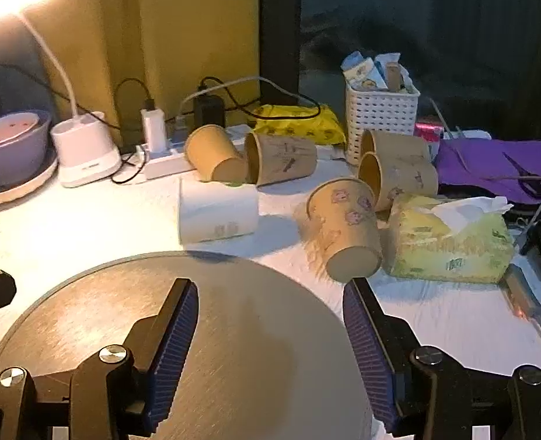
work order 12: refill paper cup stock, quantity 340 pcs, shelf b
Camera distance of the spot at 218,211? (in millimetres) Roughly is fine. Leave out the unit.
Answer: 353
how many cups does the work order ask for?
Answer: 340 pcs
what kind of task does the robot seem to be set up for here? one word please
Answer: tidying
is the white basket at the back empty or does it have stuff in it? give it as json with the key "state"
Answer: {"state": "has stuff in it"}
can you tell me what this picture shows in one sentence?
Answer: black gripper fingers reach over a white table with a big round dark surface, some tan cup-like objects, soft packs and a basket of bits and pieces.
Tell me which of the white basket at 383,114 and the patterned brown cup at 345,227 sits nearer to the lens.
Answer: patterned brown cup
